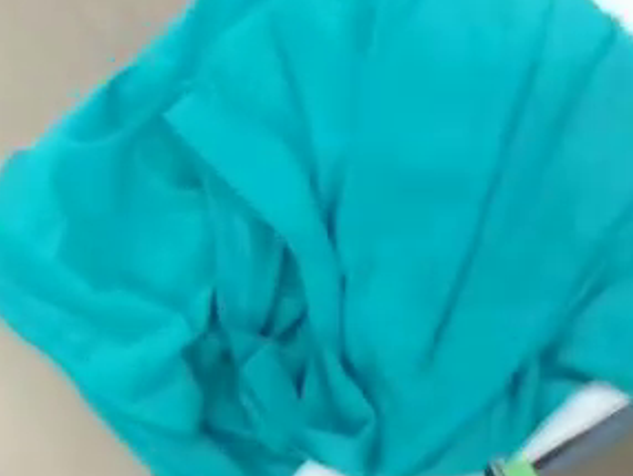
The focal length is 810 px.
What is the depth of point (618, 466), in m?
0.299
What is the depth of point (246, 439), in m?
0.280
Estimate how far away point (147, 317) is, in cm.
26.1
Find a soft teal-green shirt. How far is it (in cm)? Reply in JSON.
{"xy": [384, 207], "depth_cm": 25.3}
